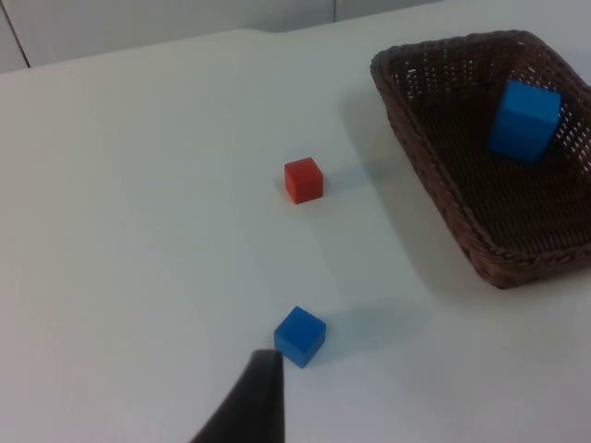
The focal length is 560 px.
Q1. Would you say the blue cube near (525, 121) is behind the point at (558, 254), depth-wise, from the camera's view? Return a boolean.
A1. true

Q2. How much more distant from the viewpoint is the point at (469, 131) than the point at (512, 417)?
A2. 19.1 centimeters

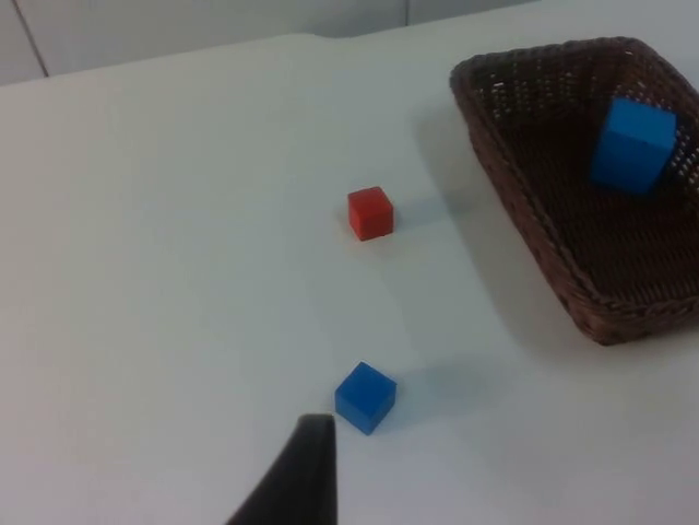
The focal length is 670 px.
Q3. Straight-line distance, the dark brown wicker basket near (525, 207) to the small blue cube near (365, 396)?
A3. 17.8 centimeters

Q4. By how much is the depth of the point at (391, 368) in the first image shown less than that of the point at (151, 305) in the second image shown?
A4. 7.5 centimeters

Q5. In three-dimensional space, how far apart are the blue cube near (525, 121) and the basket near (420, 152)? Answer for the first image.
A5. 11.4 centimeters

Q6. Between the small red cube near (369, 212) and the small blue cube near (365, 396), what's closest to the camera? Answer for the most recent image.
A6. the small blue cube

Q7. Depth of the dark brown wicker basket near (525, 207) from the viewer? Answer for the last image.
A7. 47.7 centimeters

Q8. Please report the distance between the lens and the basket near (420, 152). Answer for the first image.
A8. 49.5 centimeters

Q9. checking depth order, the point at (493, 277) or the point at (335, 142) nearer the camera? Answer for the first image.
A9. the point at (493, 277)

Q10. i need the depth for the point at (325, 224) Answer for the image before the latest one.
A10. 52.5 centimeters

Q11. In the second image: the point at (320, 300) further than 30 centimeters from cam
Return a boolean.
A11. true

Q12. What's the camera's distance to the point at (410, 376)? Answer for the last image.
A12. 45.9 centimeters

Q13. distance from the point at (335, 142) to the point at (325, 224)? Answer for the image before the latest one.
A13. 11.7 centimeters

